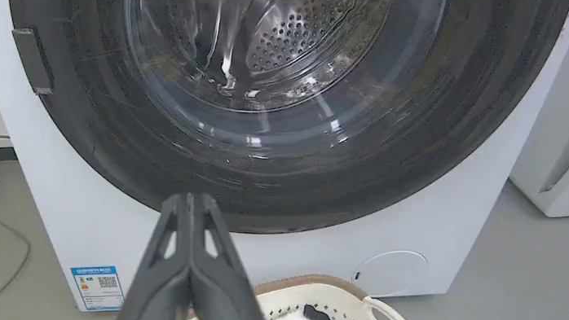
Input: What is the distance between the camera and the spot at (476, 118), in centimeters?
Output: 44 centimeters
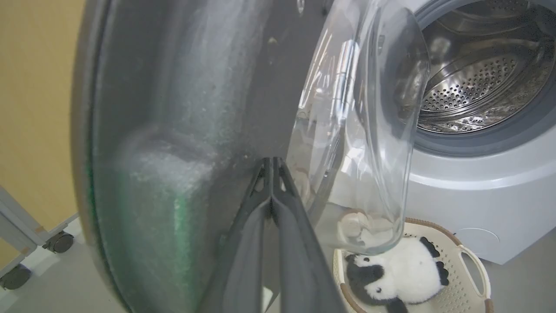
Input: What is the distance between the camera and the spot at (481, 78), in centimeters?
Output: 63 centimeters
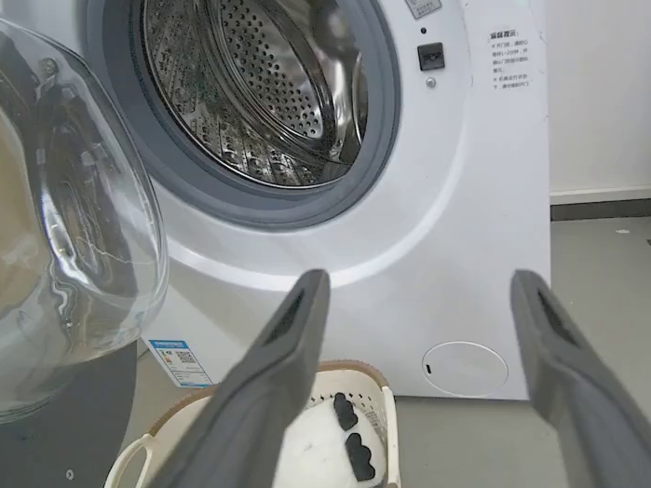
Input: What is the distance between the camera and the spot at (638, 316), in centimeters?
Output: 66 centimeters
